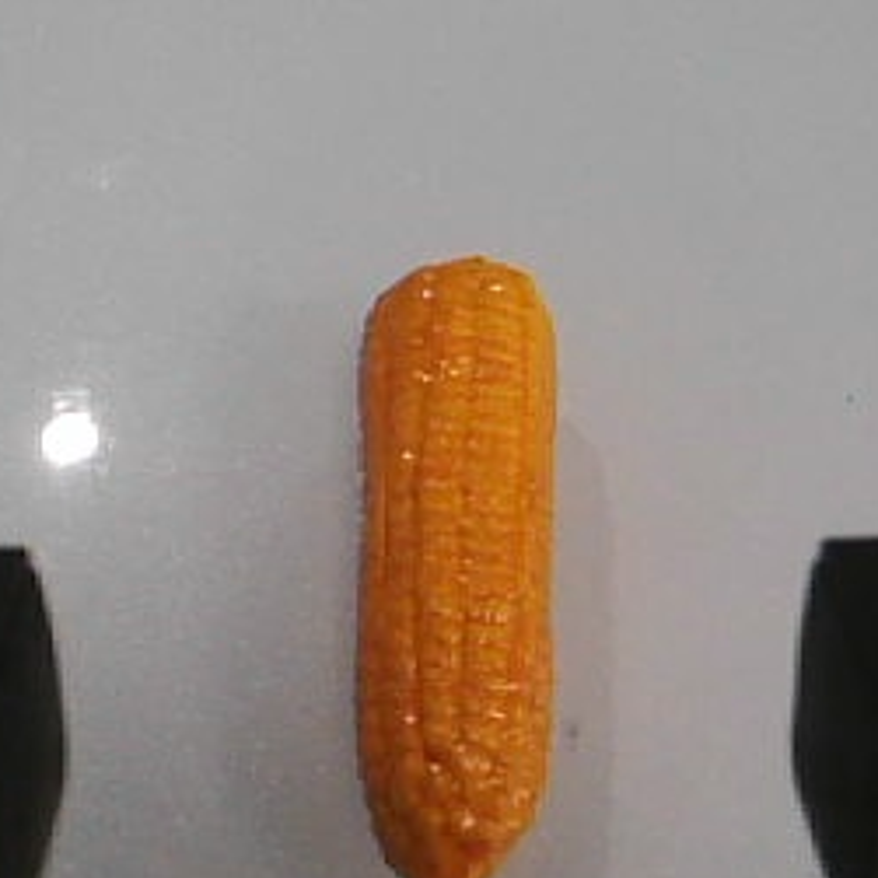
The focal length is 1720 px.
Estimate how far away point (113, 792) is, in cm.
35.7
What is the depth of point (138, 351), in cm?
42.4
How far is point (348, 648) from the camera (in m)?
0.373
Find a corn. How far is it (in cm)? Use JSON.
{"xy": [459, 369], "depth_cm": 36.1}
